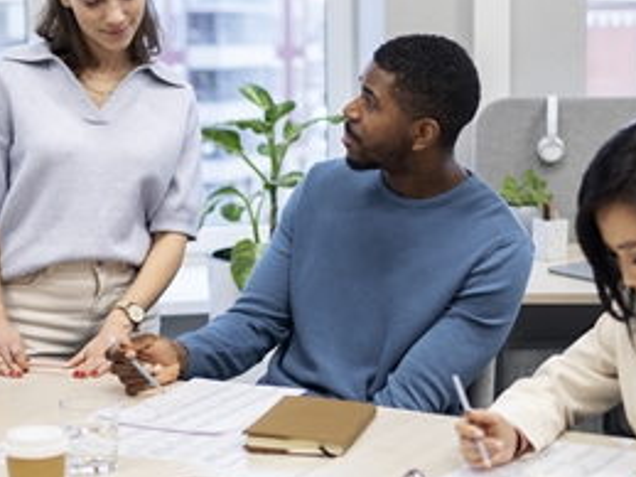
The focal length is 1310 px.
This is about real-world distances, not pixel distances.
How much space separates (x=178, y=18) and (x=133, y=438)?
244cm

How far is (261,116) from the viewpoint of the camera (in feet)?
13.3

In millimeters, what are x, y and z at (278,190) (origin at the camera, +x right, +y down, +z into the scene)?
(-120, -146, 4014)

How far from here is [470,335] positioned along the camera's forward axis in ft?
7.29

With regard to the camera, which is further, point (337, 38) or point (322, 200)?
point (337, 38)

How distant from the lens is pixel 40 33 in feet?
8.35

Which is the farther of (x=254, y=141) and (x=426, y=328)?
(x=254, y=141)

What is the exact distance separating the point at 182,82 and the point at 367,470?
115 cm

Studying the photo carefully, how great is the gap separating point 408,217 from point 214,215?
1.93 m

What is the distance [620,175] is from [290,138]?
6.77ft

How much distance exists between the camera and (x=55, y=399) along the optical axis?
2.09 meters

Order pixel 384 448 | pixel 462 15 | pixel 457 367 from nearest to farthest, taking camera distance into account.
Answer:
pixel 384 448 → pixel 457 367 → pixel 462 15

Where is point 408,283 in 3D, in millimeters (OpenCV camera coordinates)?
(160, 80, 2290)

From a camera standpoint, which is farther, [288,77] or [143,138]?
[288,77]

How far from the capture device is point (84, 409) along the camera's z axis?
1754 millimetres

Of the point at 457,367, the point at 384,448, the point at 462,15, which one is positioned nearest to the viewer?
the point at 384,448

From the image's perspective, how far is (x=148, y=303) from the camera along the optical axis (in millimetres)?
2459

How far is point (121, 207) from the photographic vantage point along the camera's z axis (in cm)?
247

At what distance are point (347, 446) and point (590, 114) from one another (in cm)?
210

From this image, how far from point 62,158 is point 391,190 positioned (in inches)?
24.0

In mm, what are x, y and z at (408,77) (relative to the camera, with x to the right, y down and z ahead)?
(160, -283, 2305)

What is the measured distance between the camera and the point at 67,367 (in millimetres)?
2285

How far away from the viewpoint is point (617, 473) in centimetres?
162
